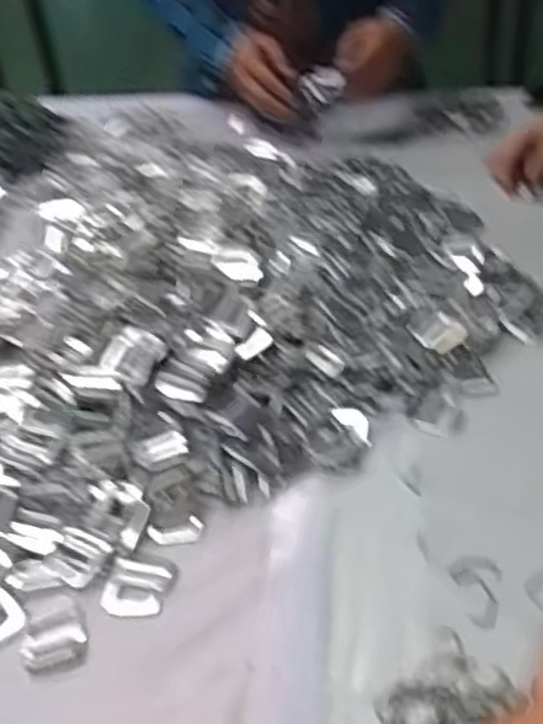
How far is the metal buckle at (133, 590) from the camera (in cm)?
52.8
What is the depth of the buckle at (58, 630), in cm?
50.6
